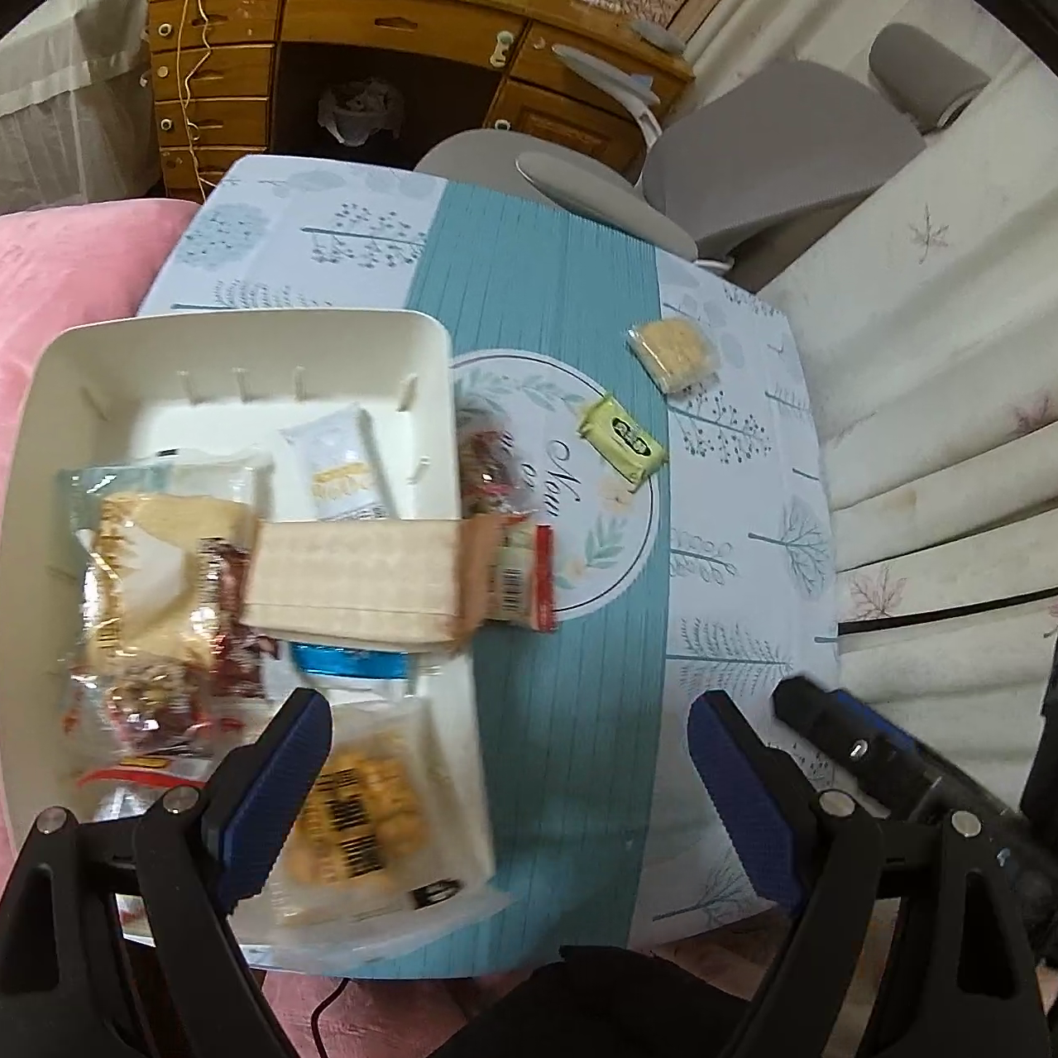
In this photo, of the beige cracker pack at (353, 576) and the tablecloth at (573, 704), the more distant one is the tablecloth.
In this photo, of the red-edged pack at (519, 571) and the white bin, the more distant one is the red-edged pack.
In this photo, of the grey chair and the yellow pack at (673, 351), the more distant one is the grey chair.
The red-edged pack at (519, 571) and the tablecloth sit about 95mm from each other.
